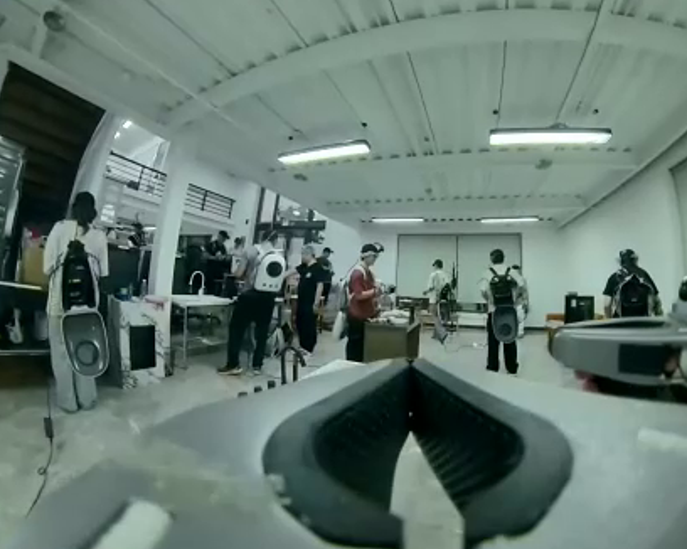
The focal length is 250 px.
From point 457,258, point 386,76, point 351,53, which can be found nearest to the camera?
point 351,53

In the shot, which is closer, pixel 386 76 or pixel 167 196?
pixel 386 76

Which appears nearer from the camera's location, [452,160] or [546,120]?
[546,120]

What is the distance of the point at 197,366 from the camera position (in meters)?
2.915

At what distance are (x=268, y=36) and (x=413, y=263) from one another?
14.262 feet

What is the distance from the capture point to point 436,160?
2743mm

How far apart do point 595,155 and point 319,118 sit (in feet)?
10.509

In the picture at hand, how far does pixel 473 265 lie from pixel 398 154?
9.165 ft

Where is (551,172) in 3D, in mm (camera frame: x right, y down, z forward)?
(2820, -1336, 2540)

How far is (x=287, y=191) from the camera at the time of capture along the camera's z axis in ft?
14.455

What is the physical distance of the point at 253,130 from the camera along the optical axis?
8.922ft

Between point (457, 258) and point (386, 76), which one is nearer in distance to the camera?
point (386, 76)

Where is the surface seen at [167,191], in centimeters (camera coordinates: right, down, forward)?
(-210.6, -88.3, 271.6)

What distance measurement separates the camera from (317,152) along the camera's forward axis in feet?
8.266

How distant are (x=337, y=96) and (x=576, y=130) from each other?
215.1 centimetres

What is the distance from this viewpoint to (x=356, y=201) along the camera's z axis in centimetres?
496.3

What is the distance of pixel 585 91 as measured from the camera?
1.117 metres

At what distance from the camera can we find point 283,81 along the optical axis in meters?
1.628

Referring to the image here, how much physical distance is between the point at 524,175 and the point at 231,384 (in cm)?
450.0

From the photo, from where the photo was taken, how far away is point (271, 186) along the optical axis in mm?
4167

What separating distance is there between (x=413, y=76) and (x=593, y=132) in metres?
1.616

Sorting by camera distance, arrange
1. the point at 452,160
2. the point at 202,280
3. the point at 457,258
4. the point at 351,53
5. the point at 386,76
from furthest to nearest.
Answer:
the point at 457,258
the point at 202,280
the point at 452,160
the point at 386,76
the point at 351,53

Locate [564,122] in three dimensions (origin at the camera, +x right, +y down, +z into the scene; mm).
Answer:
(2073, -1416, 1546)
